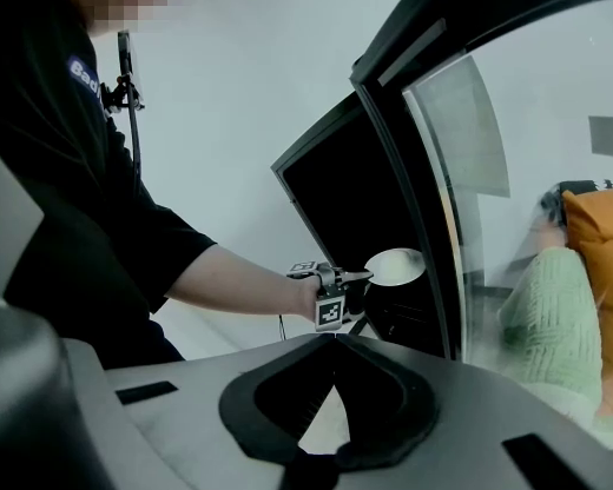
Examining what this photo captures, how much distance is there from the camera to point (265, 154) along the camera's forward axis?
76.0cm

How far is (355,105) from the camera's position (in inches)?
7.89

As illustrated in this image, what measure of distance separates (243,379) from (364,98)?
0.714ft

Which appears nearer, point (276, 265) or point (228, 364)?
point (228, 364)

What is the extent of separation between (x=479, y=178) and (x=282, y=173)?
407 millimetres

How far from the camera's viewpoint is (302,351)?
0.08 metres

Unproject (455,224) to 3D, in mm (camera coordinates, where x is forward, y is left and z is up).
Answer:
(149, -157, 23)

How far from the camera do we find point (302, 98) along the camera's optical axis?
760 millimetres

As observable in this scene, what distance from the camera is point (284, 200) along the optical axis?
798mm

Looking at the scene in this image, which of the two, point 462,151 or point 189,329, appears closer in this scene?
point 462,151

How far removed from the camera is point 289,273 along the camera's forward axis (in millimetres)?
372

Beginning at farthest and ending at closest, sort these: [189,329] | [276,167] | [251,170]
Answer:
[251,170] → [189,329] → [276,167]

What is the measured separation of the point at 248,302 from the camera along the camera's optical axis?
284 millimetres

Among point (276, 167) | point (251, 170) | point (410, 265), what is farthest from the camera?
point (251, 170)

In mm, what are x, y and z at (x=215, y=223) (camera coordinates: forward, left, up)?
(671, 356, 85)

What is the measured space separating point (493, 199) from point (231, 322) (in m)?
0.82

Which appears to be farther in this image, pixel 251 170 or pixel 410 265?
pixel 251 170

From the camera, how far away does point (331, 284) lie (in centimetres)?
32.5

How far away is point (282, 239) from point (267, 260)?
0.374 ft

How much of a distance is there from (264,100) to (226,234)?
0.67 meters

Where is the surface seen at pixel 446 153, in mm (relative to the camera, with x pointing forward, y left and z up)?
(118, -119, 83)

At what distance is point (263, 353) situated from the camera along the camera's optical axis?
77 mm

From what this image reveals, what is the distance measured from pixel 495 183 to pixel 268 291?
1.059 ft
